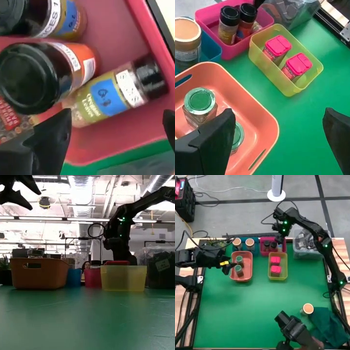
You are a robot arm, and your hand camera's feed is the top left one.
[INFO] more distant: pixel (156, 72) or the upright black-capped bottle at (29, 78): pixel (156, 72)
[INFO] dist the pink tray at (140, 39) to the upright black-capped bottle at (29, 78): 12.3 centimeters
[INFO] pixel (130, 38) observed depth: 16.7 centimeters
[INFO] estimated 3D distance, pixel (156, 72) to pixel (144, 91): 2.0 centimeters
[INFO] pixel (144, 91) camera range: 14.3 centimeters
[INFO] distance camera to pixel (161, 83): 14.0 centimeters
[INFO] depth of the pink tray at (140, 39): 16.3 centimeters
